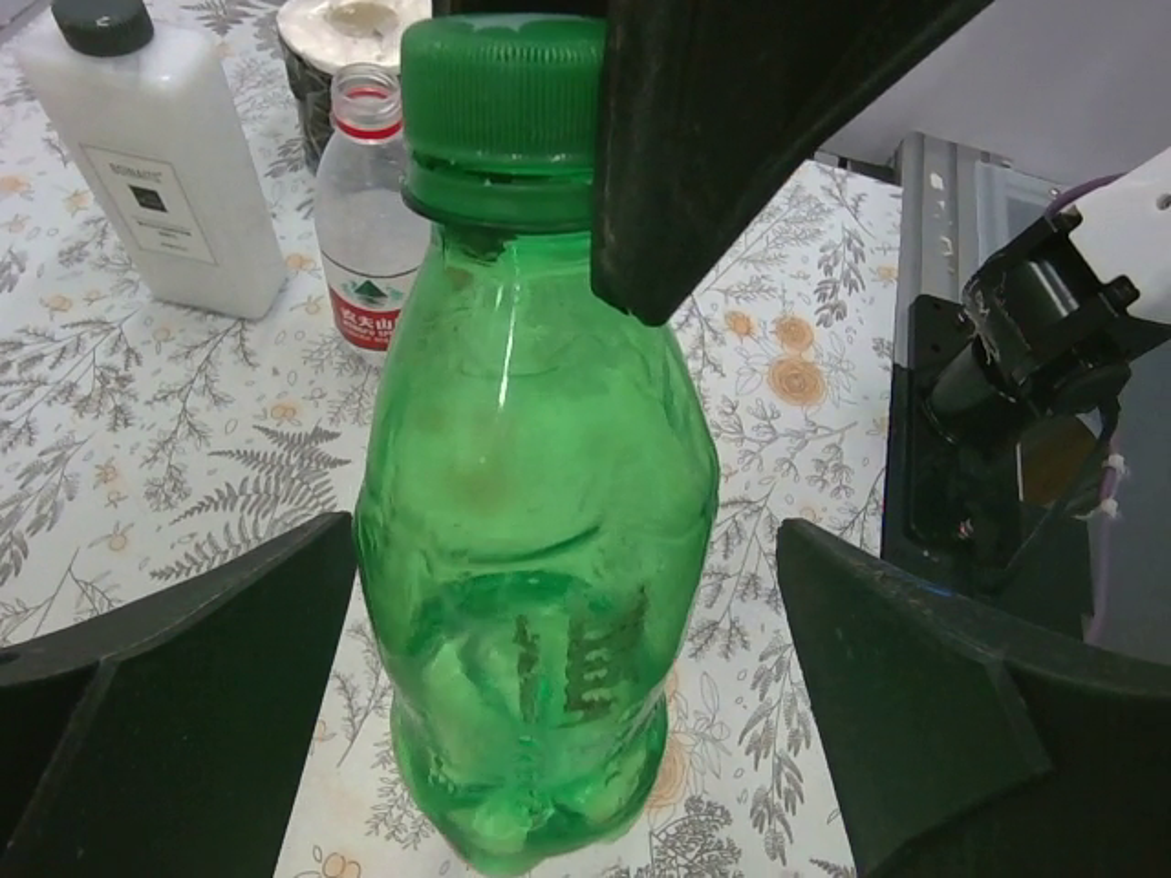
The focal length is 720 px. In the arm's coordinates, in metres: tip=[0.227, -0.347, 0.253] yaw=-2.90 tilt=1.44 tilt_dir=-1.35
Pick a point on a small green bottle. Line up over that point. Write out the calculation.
Small green bottle: pixel (535, 516)
Going straight down, the gripper lands at: (564, 532)
Offset right in the image: about -0.010 m
Offset up in the image: about -0.022 m, ignoring height (the point only appears above the landing spot because of the viewpoint)
Image right, in the arm's axes = (cos(yaw), sin(yaw)) = (cos(-2.90), sin(-2.90)) = (-0.971, -0.239)
Image up, in the arm's axes = (-sin(yaw), cos(yaw)) = (0.239, -0.971)
Move = offset right * image right + offset up * image up = -0.010 * (-0.971, -0.239) + (-0.022) * (0.239, -0.971) = (0.004, 0.024) m
Target = tip + move = (0.227, -0.347) + (0.004, 0.024) = (0.231, -0.323) m
Length of the move = sqrt(0.004^2 + 0.024^2) = 0.024 m
Lined up before moving (within 0.02 m)? 0.024 >= 0.02, so no
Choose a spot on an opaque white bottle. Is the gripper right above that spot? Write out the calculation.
Opaque white bottle: pixel (136, 96)
Going straight down, the gripper lands at: (564, 532)
Offset right in the image: about -0.183 m
Offset up in the image: about 0.231 m
Image right, in the arm's axes = (cos(yaw), sin(yaw)) = (cos(-2.90), sin(-2.90)) = (-0.971, -0.239)
Image up, in the arm's axes = (-sin(yaw), cos(yaw)) = (0.239, -0.971)
Move = offset right * image right + offset up * image up = -0.183 * (-0.971, -0.239) + 0.231 * (0.239, -0.971) = (0.233, -0.181) m
Target = tip + move = (0.227, -0.347) + (0.233, -0.181) = (0.460, -0.528) m
Length of the move = sqrt(0.233^2 + (-0.181)^2) = 0.295 m
Lined up (within 0.02 m)? 0.295 >= 0.02, so no
